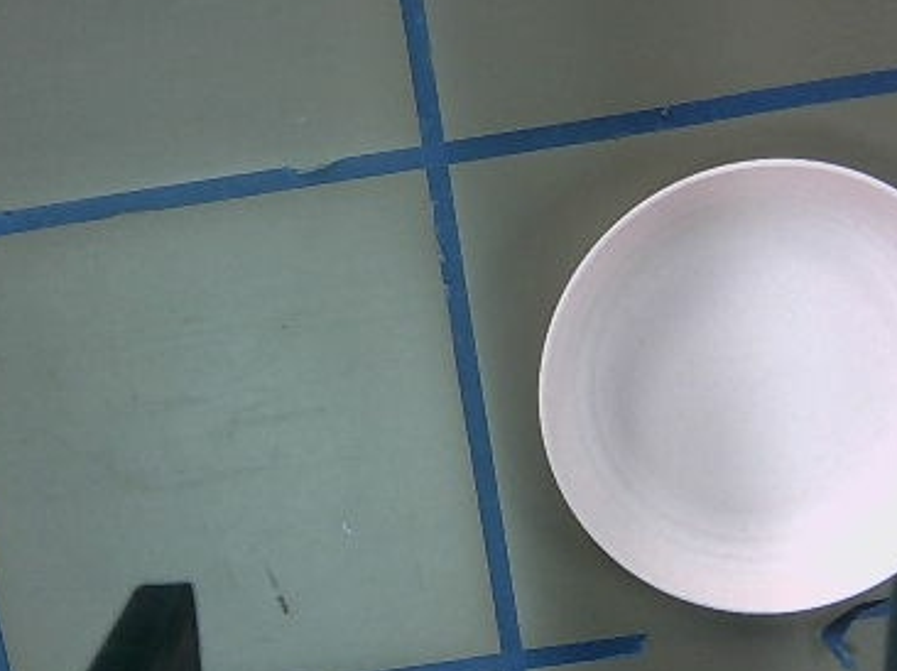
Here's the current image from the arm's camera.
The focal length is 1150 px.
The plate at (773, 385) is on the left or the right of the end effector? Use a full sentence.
Measured against the claw, the plate lies right.
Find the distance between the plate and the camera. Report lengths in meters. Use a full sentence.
Measured from the camera, the plate is 0.505 m away.
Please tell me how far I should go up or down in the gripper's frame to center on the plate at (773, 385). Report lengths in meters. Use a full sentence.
In the end effector's frame, the vertical correction needed to align with the plate at (773, 385) is 0.057 m down.
